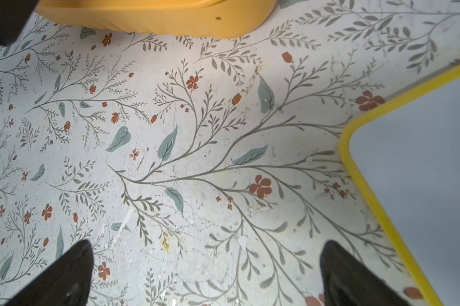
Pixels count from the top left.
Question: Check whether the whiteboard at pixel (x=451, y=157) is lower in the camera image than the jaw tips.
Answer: no

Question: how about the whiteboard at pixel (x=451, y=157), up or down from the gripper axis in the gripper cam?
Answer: up

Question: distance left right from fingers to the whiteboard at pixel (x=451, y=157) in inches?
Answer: right by 5.4 inches

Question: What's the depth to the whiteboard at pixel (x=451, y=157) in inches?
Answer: about 5.2 inches

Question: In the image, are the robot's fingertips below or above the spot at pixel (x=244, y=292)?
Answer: above

